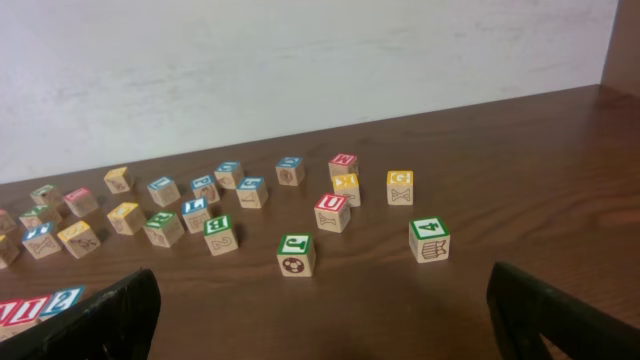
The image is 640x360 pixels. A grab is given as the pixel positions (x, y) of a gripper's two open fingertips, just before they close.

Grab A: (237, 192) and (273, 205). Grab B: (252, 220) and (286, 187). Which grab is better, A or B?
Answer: A

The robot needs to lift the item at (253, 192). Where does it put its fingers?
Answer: [[236, 198], [274, 197]]

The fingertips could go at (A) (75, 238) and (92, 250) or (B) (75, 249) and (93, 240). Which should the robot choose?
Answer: A

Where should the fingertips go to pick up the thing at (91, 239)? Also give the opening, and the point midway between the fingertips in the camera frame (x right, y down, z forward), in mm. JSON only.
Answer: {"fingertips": [[62, 256], [105, 234]], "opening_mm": 50, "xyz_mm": [-295, 85, 408]}

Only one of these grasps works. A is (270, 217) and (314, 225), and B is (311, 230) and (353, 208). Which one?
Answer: B

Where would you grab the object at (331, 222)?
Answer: [[314, 214], [355, 223]]

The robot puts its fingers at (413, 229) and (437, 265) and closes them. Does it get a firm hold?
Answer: Yes

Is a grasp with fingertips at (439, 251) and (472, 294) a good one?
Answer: No

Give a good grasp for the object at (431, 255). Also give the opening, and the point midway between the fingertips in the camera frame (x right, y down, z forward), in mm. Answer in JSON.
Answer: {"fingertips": [[401, 248], [455, 242]], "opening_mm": 53, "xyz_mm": [110, 67, 321]}

